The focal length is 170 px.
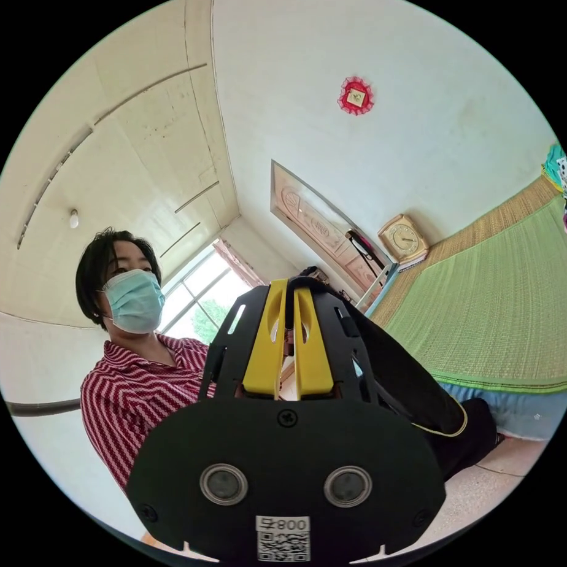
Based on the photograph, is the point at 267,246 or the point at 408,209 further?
the point at 267,246

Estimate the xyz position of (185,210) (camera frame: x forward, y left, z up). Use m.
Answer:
(2.872, 1.897, 1.405)

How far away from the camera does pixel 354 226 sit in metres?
1.760

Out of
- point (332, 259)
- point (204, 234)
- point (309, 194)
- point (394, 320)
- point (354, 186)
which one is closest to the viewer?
point (394, 320)

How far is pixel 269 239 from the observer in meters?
4.010

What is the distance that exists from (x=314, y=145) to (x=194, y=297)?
4130mm

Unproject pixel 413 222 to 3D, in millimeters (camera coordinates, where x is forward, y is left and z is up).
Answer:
(1146, -1071, 512)

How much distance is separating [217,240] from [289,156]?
304.2 centimetres

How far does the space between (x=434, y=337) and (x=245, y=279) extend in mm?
3659

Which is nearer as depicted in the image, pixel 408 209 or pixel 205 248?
pixel 408 209

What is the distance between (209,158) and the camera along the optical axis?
2.319 metres

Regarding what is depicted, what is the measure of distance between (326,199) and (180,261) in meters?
3.720

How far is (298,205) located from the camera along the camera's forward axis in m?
2.370

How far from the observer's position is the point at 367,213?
149.8 centimetres

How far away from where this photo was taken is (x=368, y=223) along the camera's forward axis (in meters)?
1.570

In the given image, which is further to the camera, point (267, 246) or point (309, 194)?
point (267, 246)

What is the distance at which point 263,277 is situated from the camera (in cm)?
396.2

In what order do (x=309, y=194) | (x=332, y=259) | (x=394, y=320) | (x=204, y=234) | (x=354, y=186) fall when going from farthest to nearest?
(x=204, y=234), (x=332, y=259), (x=309, y=194), (x=354, y=186), (x=394, y=320)

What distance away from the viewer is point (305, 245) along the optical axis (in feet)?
9.661

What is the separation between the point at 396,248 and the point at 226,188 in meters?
3.363

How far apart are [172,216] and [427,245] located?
3.752 m

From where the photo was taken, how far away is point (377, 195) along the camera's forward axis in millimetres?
1265

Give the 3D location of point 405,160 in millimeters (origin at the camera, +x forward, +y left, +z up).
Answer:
(852, -845, 871)
